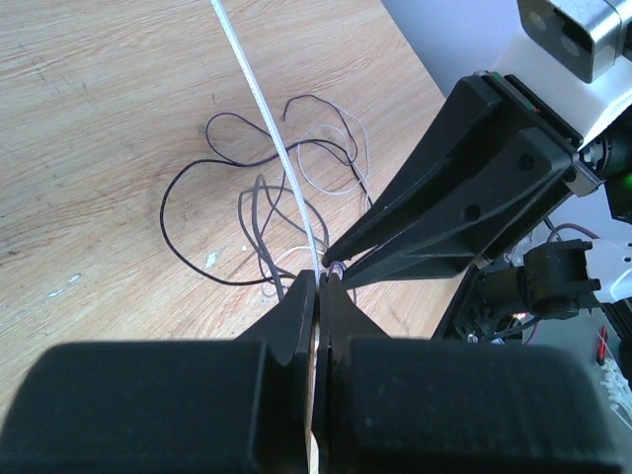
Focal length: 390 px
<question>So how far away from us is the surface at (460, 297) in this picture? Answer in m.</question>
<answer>0.532 meters</answer>
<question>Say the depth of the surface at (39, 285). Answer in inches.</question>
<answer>10.6 inches</answer>
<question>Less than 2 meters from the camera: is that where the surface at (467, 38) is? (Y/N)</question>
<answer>Y</answer>
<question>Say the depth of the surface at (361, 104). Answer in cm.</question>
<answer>53.4 centimeters</answer>
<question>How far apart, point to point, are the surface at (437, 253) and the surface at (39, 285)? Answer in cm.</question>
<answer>27.0 centimeters</answer>
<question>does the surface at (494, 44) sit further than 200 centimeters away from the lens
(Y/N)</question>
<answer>N</answer>
